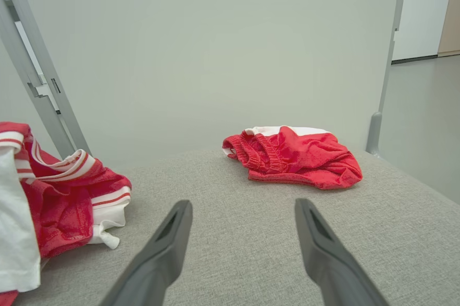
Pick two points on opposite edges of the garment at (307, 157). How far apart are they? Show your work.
Real size: about 20.1 cm
Edges: (222, 146), (358, 164)
Size in pixels = sqrt((358 - 222)^2 + (164 - 146)^2) = 137 px
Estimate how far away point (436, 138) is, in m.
1.55
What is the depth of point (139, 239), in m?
0.27
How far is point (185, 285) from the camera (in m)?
0.22
